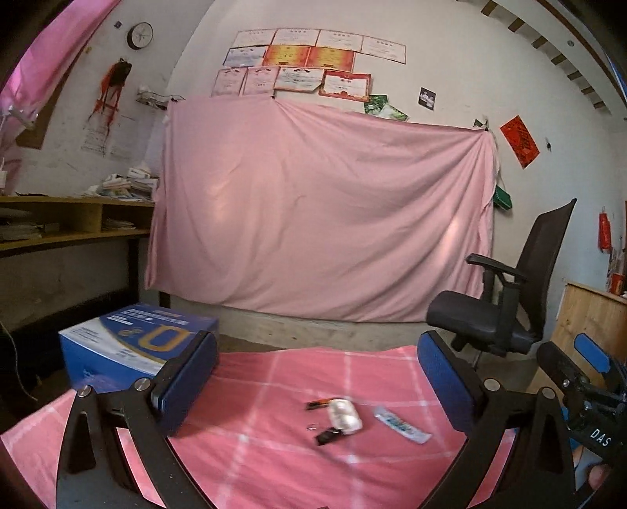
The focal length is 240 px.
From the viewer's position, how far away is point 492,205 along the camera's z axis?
3.306 feet

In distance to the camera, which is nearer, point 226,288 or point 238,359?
point 238,359

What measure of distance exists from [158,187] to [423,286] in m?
1.456

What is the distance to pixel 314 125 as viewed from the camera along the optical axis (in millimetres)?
1062

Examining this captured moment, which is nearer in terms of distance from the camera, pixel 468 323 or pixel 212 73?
pixel 468 323

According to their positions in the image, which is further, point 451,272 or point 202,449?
point 451,272

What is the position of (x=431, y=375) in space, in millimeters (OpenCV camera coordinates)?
(54, 51, 93)

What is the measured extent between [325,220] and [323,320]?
0.512 meters

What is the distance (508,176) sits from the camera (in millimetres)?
1052

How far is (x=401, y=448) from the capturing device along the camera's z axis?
17.3 cm

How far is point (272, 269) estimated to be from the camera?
1164 mm

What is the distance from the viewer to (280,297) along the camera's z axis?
118.7 cm

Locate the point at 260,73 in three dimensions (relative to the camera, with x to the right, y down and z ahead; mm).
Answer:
(-314, -1105, 1034)

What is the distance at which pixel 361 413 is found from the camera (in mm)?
231

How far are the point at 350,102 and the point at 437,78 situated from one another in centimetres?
64.1

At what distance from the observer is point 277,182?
110.6cm

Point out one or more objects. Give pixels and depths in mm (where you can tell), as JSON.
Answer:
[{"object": "round clock", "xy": [139, 35]}, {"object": "blue carton", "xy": [133, 344], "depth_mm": 170}, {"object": "black office chair", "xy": [505, 298], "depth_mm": 511}, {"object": "pink checked desk cloth", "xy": [274, 450], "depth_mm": 163}, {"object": "pink sheet", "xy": [321, 211], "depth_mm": 1122}]

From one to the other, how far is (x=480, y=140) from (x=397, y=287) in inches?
39.29
